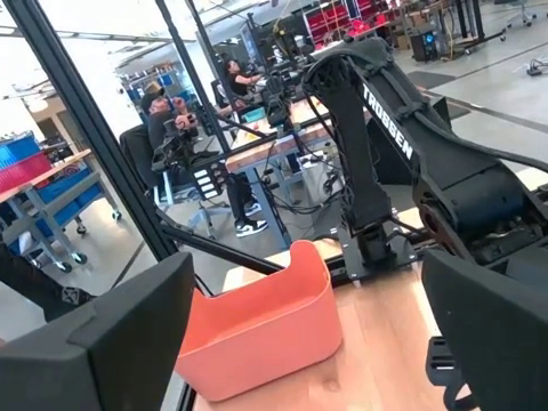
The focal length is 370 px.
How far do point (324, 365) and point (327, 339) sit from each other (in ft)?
0.140

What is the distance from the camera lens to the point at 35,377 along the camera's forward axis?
4.7cm

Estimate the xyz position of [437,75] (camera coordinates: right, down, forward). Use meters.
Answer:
(2.243, -1.773, 4.990)

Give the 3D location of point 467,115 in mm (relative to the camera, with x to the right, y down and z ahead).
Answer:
(1860, -861, 3499)

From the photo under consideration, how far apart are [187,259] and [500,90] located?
14.807 feet

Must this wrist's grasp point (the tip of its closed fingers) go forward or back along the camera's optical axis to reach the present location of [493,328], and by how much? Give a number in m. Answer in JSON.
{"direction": "back", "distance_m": 0.033}

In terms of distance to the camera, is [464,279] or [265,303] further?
[265,303]

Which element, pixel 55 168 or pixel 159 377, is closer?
pixel 159 377

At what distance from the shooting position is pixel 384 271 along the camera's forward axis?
0.642 metres

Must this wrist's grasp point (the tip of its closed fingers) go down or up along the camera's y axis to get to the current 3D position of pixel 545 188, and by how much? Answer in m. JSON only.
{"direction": "up", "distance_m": 0.048}

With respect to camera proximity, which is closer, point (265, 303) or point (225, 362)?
point (225, 362)

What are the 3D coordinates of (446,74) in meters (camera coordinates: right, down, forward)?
(2.327, -1.757, 4.898)

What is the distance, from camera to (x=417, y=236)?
0.683 metres

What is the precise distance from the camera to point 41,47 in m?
0.539

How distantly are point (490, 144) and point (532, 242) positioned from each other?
3018mm

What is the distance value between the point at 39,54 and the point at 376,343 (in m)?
0.648

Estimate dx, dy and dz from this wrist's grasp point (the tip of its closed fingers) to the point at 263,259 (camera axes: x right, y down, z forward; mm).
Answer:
(-31, 81, 567)

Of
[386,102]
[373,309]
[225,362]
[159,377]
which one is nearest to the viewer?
[159,377]

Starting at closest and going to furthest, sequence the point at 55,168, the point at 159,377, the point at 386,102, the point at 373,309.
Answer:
the point at 159,377 → the point at 386,102 → the point at 373,309 → the point at 55,168

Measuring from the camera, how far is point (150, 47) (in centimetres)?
430.7

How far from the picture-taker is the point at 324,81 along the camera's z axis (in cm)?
46.4

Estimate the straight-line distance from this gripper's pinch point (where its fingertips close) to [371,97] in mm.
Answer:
296

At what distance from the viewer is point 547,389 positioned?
0.064 metres

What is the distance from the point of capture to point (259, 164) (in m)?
1.932

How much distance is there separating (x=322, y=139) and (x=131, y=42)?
3440 mm

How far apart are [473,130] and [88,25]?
13.497 ft

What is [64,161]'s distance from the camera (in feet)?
13.025
